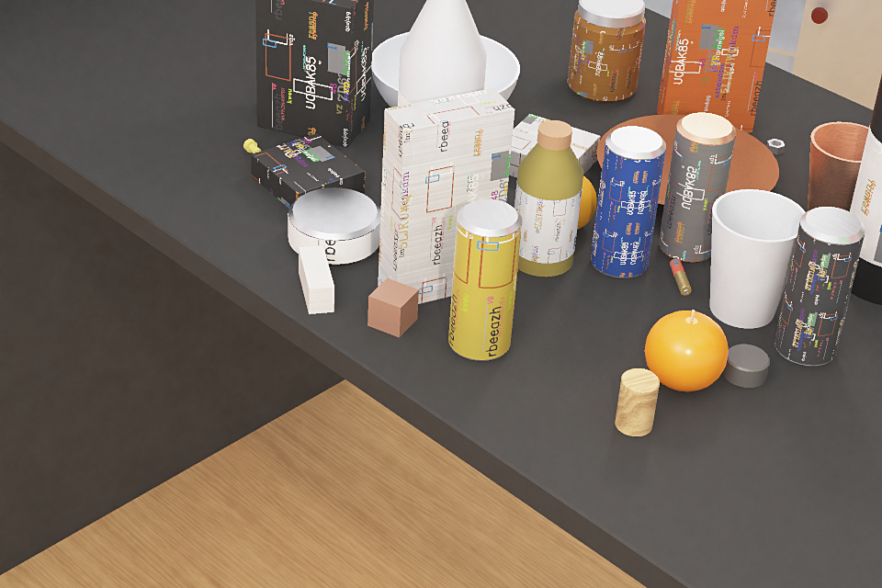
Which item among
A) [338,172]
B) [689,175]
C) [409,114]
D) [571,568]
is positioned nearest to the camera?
[409,114]

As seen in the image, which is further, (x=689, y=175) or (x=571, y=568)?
(x=571, y=568)

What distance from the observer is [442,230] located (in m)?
1.458

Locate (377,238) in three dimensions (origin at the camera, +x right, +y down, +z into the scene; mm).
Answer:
(-58, -51, 1545)

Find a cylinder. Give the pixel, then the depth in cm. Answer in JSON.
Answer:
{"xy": [746, 366], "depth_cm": 141.5}

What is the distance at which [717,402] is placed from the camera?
55.32 inches

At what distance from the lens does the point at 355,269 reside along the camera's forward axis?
1.532 meters

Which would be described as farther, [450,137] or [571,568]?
[571,568]

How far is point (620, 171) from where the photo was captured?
4.839ft

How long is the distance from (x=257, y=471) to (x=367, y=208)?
1.085m

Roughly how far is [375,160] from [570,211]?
26.2 cm

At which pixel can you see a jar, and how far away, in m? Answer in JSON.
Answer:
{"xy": [606, 49], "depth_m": 1.761}

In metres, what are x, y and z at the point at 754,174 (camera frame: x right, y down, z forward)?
(0.311, -0.119, 1.680)

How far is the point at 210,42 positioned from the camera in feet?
6.129

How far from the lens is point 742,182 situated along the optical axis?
1.677 m

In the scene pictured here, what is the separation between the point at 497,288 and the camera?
1.385 meters

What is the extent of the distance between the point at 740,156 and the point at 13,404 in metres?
1.045

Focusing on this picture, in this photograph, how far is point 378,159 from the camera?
1.688 m

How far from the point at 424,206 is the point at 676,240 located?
26.2 centimetres
